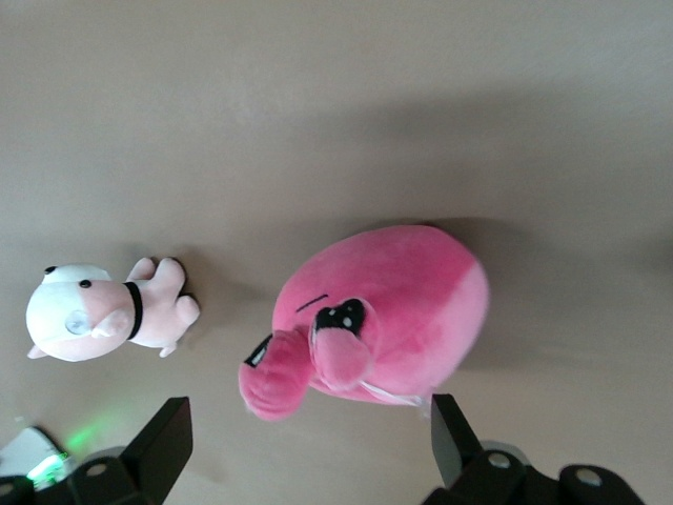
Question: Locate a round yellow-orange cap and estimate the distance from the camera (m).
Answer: no round yellow-orange cap in this image

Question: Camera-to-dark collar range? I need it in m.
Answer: 0.499 meters

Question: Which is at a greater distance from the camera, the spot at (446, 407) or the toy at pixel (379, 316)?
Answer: the toy at pixel (379, 316)

